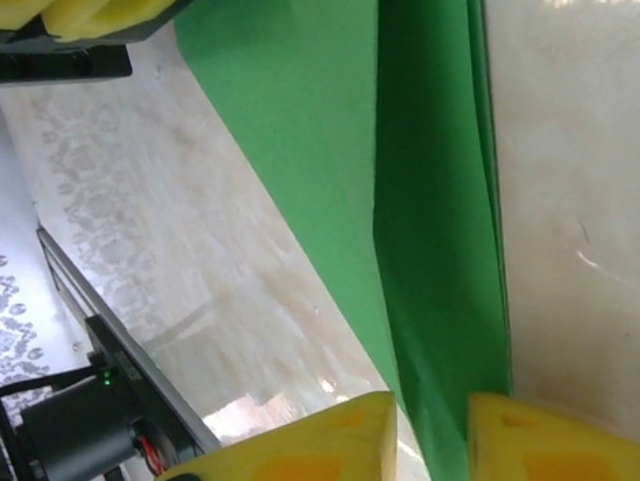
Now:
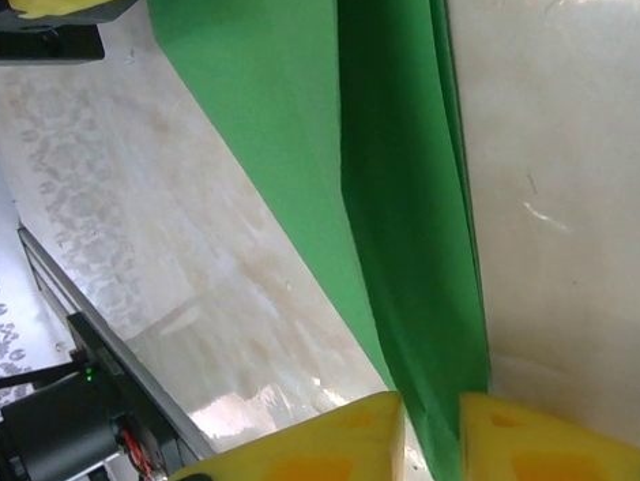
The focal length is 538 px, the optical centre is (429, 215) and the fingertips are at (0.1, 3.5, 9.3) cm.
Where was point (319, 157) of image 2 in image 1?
[346, 182]
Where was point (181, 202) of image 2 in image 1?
[205, 216]
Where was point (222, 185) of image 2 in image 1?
[249, 206]
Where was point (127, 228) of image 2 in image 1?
[147, 236]
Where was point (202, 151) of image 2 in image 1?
[227, 170]
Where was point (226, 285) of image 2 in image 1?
[250, 302]
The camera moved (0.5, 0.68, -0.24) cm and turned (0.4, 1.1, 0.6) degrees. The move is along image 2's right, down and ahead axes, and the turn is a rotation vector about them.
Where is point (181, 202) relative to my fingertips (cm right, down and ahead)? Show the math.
Match in image 1: (205, 216)
Lens distortion: small
Without the rotation = (205, 216) rotated by (-0.4, -1.1, -0.6) degrees = (193, 222)
Disparity in y = 222 - 202 = 20 px
Pixels from centre = 222 - 215 = 7 px
Depth = (focal length * move down - pixels from centre * move ahead) / disparity = (538 * 0.68 - 7 * (-0.24)) / 20 = (365.84 - (-1.68)) / 20 = 367.52 / 20 = 18.4 cm
Right of the camera = (x - centre x) * depth / focal length = (181 - 429) * 18.4 / 538 = -8.5 cm
Down from the camera = (y - centre y) * depth / focal length = (202 - 215) * 18.4 / 538 = -0.4 cm
Offset = (right, down, depth) - fingertips = (-8.5, -0.4, 18.4) - (0.1, 3.5, 9.3) = (-8.6, -3.9, 9.1) cm
Would the fingertips close on that exact spot? no
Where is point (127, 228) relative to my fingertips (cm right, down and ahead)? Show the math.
Match in image 1: (147, 236)
Lens distortion: small
Without the rotation = (147, 236) rotated by (-0.4, -1.1, -0.6) degrees = (134, 243)
Disparity in y = 243 - 228 = 15 px
Pixels from centre = 243 - 215 = 28 px
Depth = (focal length * move down - pixels from centre * move ahead) / disparity = (538 * 0.68 - 28 * (-0.24)) / 15 = (365.84 - (-6.72)) / 15 = 372.56 / 15 = 24.8 cm
Right of the camera = (x - centre x) * depth / focal length = (127 - 429) * 24.8 / 538 = -13.9 cm
Down from the camera = (y - centre y) * depth / focal length = (228 - 215) * 24.8 / 538 = 0.6 cm
Offset = (right, down, depth) - fingertips = (-13.9, 0.6, 24.8) - (0.1, 3.5, 9.3) = (-14.0, -2.9, 15.5) cm
Would the fingertips close on that exact spot? no
